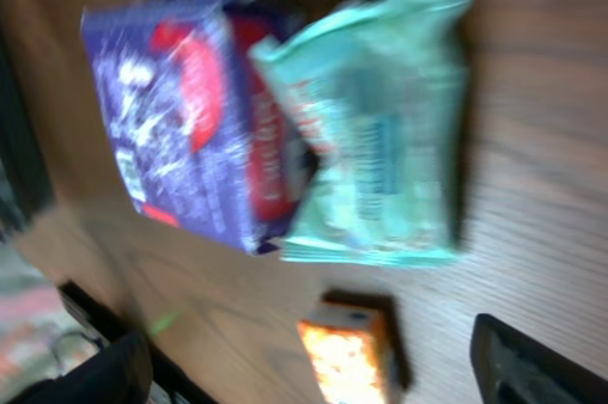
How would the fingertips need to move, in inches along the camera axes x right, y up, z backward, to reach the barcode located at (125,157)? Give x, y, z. (-4.1, 2.7, -5.4)
